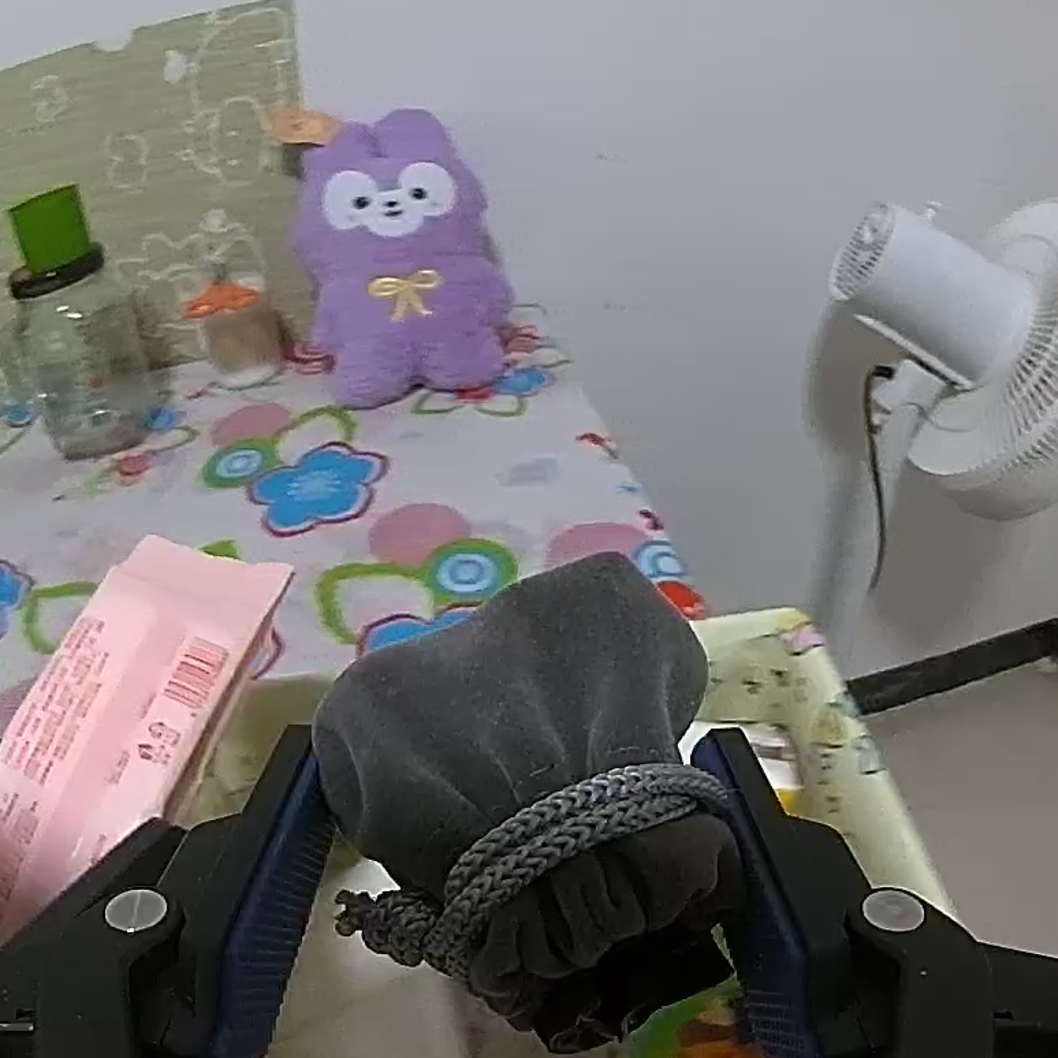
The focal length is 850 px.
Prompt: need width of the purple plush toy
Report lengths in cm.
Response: 12.3

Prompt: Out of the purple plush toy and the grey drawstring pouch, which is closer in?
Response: grey drawstring pouch

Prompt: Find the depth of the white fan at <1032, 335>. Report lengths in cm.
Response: 55.5

